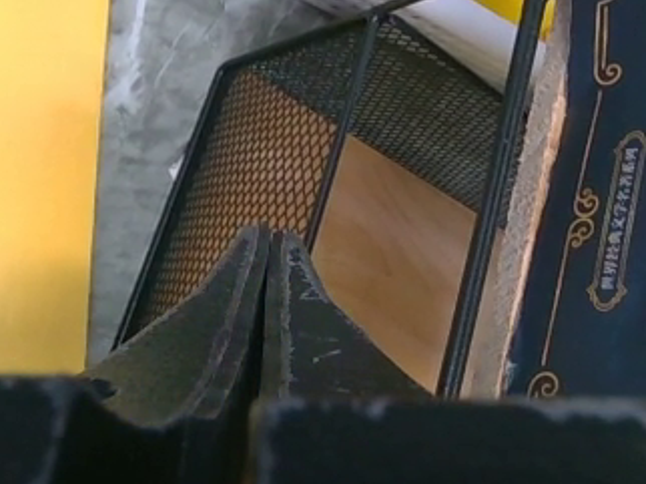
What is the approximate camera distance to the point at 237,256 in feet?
0.415

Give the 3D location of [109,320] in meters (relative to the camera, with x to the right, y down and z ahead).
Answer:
(-0.078, 0.028, 0.287)

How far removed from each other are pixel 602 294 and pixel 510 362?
0.025 m

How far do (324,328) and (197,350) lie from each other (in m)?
0.016

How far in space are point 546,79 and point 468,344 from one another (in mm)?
67

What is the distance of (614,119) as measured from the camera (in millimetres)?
172

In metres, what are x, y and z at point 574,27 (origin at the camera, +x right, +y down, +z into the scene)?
(0.061, -0.052, 0.187)

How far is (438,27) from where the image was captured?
0.828ft

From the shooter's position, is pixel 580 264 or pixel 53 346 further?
pixel 53 346

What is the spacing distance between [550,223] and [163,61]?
0.594 feet

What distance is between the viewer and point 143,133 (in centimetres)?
29.5

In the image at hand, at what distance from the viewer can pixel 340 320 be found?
0.100 metres

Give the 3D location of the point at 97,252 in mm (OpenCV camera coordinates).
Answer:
(-82, 3, 283)

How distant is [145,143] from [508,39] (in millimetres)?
139

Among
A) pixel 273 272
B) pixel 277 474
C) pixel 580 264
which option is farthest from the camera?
pixel 580 264

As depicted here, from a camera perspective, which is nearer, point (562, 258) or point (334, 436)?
point (334, 436)

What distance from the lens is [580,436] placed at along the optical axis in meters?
0.034

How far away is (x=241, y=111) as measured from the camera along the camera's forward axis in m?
0.287

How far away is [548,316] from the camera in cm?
16.7

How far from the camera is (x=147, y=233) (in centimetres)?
29.7

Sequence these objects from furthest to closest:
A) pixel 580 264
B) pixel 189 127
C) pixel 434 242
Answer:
pixel 434 242 > pixel 189 127 > pixel 580 264

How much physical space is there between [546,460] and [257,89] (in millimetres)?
263
